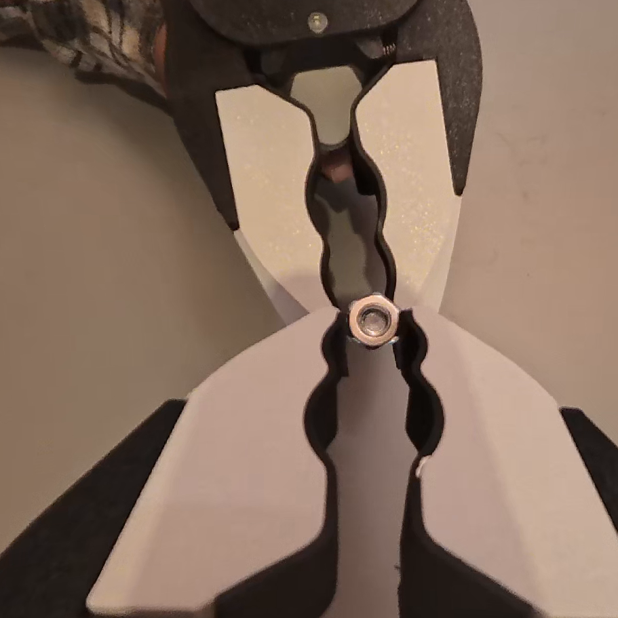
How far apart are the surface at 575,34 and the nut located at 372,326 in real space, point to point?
27.6 cm
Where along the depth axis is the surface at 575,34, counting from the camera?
31.6 cm
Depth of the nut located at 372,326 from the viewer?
14.3 cm
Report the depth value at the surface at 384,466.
24.7 cm
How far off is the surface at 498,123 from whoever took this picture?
30.1 cm
